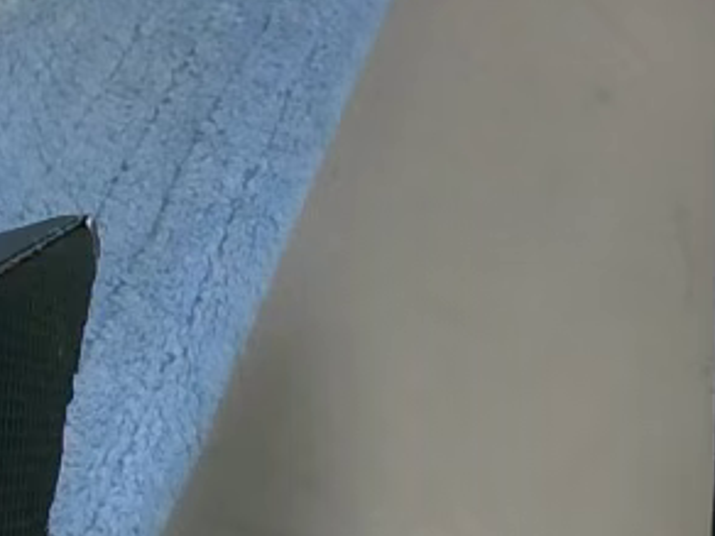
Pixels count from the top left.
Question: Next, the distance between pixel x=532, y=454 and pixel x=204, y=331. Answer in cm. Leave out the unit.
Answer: 6.0

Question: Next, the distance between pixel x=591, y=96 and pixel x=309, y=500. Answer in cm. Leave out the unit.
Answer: 11.9

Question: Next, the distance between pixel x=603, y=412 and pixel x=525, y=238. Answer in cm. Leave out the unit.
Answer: 3.8

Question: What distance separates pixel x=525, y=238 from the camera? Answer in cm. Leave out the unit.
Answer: 19.6

